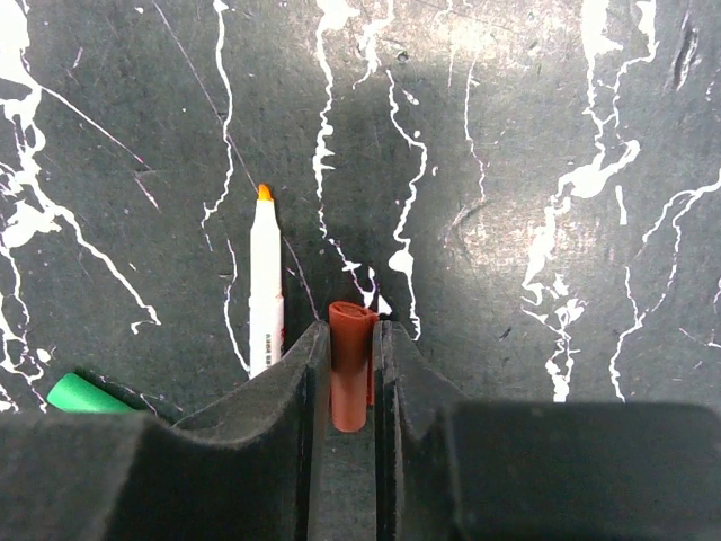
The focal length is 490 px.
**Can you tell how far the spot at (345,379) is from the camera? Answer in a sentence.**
It's 5.8 in away.

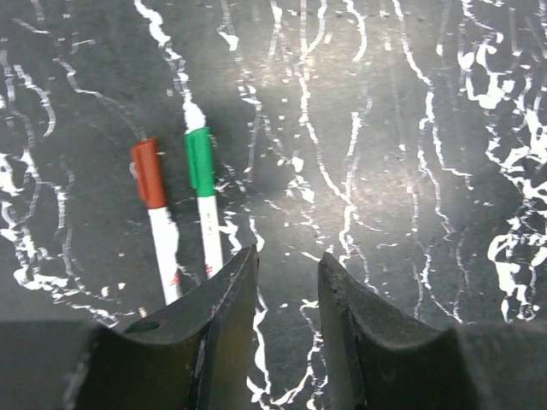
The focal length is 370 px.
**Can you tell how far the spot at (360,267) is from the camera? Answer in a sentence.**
It's 10.2 in away.

